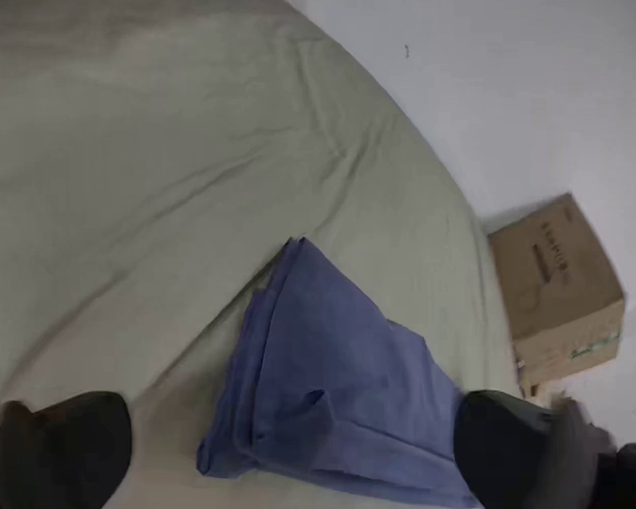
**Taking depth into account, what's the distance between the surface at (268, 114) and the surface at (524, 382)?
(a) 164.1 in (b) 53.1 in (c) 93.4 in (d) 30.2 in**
b

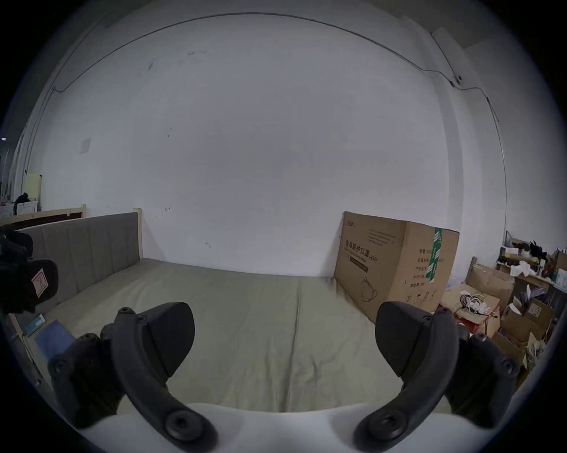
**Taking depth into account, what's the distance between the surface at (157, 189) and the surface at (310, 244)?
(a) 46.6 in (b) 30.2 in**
a

